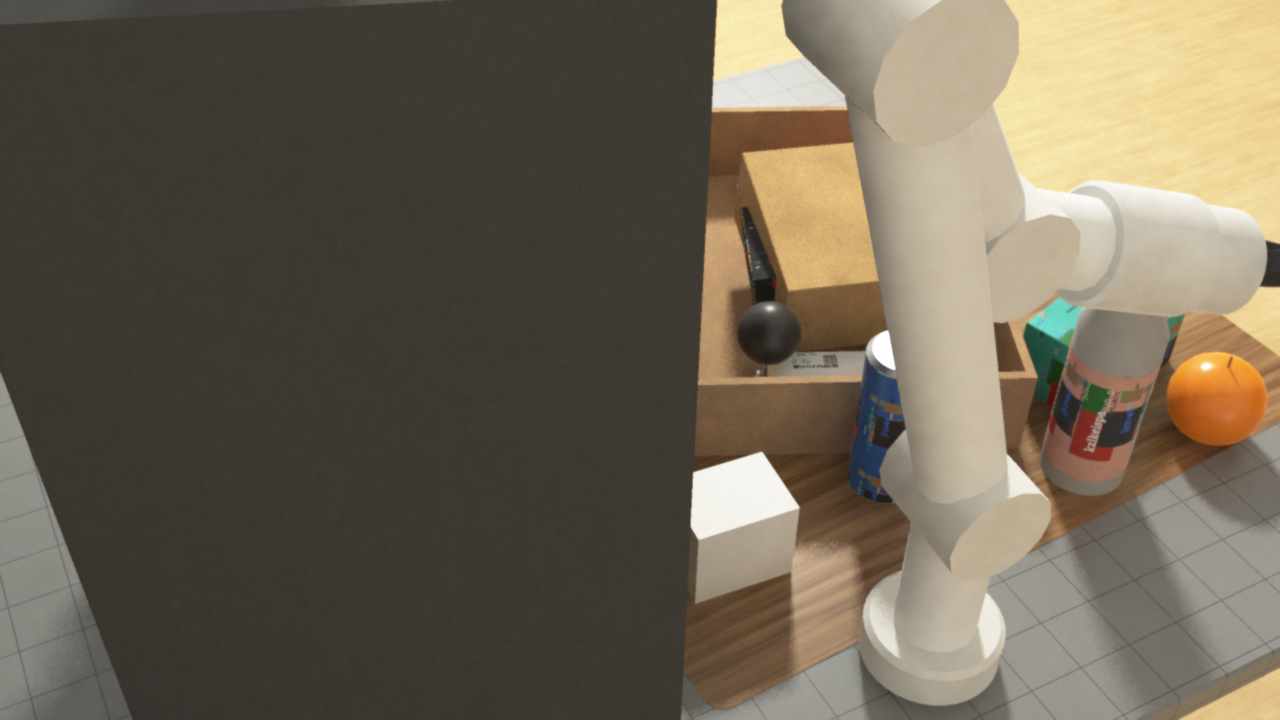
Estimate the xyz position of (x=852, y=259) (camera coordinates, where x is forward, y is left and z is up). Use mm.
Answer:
(1154, -168, 79)

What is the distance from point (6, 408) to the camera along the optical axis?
3.821 feet

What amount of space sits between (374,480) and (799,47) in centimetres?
27.9

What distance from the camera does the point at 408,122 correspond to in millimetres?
559

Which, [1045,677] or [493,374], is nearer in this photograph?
[493,374]

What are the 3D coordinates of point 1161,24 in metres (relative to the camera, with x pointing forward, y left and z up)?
(2.973, -1.060, 0.682)

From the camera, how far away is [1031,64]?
2850 millimetres

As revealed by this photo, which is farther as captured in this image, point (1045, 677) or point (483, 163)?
point (1045, 677)

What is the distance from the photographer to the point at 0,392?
1.178m

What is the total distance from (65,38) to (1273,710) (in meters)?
1.643

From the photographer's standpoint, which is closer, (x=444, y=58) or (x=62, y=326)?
(x=444, y=58)

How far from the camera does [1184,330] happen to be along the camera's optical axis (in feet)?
4.104

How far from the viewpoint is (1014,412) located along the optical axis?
1.116 metres

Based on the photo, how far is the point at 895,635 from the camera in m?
0.963

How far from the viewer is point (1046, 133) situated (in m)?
2.668

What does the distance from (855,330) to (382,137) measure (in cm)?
68.1

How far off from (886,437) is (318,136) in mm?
590

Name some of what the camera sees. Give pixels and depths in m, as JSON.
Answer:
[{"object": "bottle", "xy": [1102, 398], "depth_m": 1.042}, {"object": "box", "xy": [815, 240], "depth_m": 1.166}]
